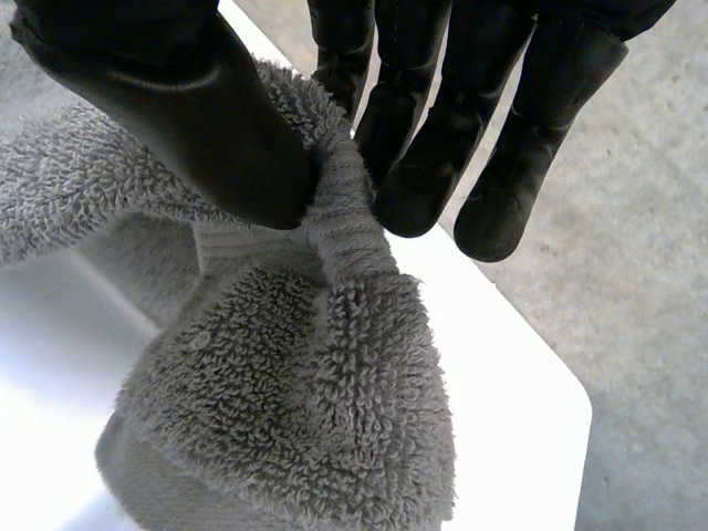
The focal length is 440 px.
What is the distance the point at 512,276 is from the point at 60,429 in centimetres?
64.3

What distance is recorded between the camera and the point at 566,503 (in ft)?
1.690

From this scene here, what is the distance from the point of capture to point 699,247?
22.62 inches

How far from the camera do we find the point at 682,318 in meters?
0.611

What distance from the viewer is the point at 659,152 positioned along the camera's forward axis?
0.565 m

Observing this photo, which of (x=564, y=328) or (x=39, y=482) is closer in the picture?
(x=39, y=482)

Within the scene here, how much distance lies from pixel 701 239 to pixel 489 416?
371 millimetres

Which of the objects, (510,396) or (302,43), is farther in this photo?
(302,43)

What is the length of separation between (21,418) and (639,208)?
712mm

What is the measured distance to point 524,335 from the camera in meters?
0.696

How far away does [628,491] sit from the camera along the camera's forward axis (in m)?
0.730

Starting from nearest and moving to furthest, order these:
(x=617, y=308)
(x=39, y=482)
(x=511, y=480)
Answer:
(x=39, y=482), (x=511, y=480), (x=617, y=308)

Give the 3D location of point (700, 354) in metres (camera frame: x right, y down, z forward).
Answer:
(0.498, 0.132, 0.612)

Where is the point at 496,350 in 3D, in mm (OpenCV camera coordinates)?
(208, 126, 621)

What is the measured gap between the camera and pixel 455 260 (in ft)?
2.364

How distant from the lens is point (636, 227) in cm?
60.6

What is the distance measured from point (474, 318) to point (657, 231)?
0.903 feet

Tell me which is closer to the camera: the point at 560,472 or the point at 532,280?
the point at 560,472

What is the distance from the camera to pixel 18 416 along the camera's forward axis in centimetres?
27.6

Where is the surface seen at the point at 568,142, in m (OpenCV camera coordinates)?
(0.311, -0.171, 0.618)

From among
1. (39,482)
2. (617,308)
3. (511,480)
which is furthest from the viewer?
(617,308)

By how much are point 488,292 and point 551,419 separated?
214 millimetres

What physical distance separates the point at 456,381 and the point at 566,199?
1.072 feet
